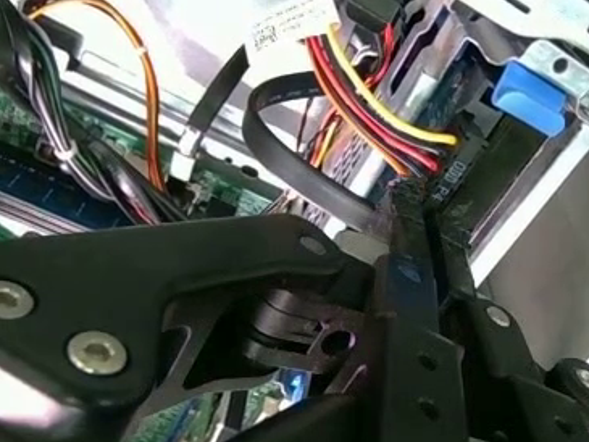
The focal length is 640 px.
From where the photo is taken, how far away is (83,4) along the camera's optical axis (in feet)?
0.91

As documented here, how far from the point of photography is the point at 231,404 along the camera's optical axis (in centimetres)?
31.8

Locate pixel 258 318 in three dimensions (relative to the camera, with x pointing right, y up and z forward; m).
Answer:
(-0.006, -0.017, 0.109)

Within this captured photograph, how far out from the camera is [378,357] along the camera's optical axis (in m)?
0.09

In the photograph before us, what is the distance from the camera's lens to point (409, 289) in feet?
0.37

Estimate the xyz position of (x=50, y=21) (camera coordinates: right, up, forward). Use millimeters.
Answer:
(-105, 86, 300)

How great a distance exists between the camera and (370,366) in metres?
0.09

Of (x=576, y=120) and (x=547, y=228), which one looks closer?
(x=576, y=120)

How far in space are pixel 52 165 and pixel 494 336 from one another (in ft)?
0.84

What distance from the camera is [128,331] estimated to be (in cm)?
7.8

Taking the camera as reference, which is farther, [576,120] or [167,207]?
[167,207]

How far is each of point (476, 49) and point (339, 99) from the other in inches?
1.36

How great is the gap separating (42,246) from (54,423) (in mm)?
26

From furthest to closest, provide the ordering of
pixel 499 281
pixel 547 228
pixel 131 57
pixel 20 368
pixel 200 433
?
pixel 200 433
pixel 131 57
pixel 499 281
pixel 547 228
pixel 20 368

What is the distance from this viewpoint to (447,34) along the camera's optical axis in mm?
160

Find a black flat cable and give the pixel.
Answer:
(258, 129)

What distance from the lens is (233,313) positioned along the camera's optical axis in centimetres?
10.8
